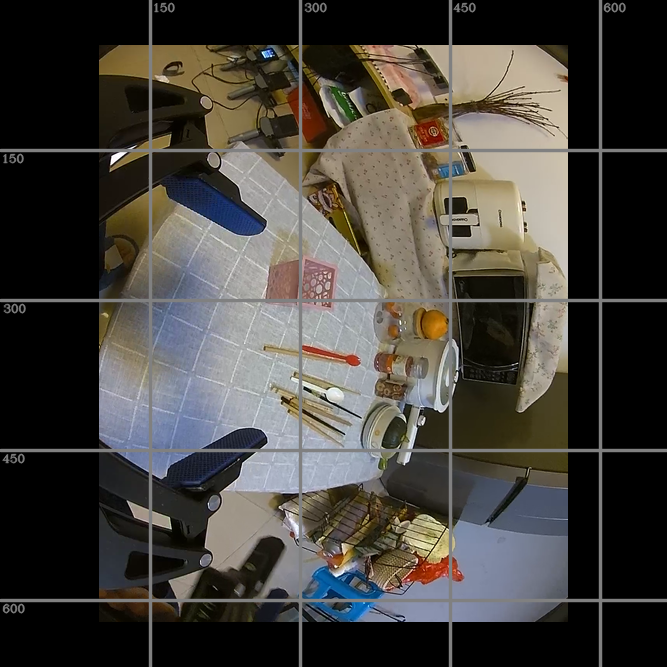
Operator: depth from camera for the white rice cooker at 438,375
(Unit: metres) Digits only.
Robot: 0.609
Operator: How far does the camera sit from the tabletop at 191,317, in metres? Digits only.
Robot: 0.313
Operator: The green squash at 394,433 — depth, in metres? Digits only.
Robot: 0.616
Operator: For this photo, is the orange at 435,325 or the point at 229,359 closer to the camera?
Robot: point at 229,359
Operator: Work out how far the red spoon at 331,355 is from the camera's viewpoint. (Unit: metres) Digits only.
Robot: 0.540
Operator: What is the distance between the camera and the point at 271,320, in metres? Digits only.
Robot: 0.422
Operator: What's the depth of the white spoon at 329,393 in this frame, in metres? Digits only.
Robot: 0.539
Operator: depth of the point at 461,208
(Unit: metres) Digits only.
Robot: 0.567
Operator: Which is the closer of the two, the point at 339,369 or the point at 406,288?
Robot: point at 339,369
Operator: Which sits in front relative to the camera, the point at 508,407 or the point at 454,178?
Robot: point at 454,178
